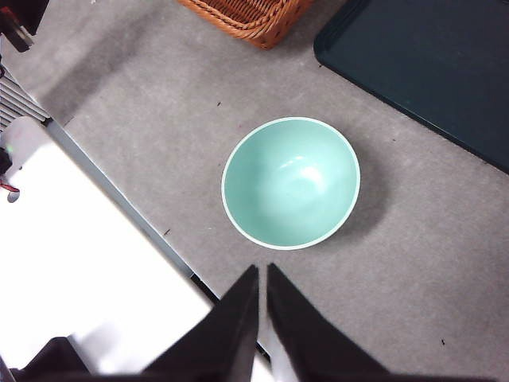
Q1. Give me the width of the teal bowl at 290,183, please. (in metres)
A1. 0.119 metres

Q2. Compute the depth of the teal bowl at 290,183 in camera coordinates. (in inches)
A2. 14.1 inches

